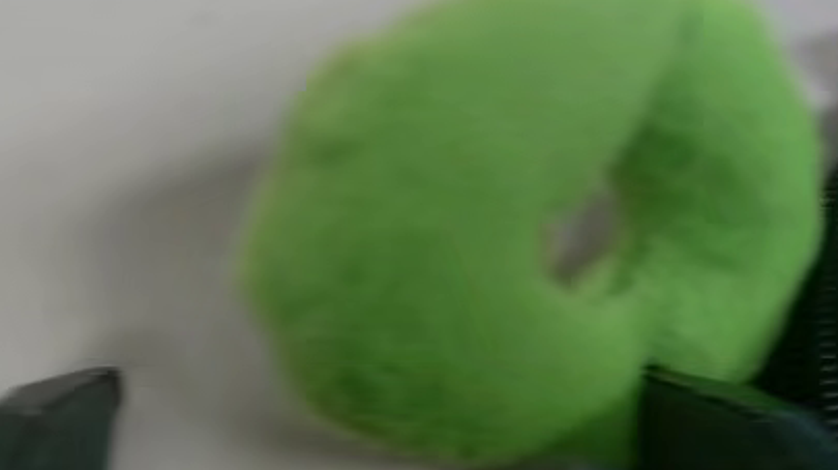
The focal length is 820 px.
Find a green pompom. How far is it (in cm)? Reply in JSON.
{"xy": [410, 301], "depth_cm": 8.1}
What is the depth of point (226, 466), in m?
0.104
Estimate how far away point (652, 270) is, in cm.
9.7
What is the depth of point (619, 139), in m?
0.090
